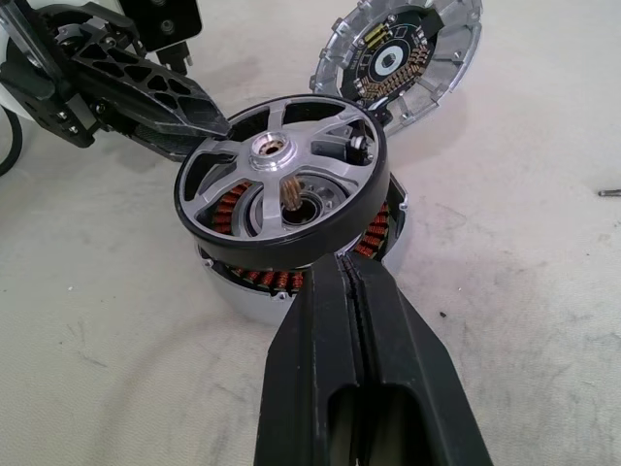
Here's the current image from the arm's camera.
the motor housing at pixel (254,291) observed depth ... 15 centimetres
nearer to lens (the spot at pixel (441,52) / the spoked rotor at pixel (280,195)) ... The spoked rotor at pixel (280,195)
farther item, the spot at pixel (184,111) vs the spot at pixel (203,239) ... The spot at pixel (184,111)
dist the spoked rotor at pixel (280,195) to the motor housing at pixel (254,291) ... 4 centimetres
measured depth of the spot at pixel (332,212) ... 12 centimetres
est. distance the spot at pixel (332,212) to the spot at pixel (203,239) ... 4 centimetres
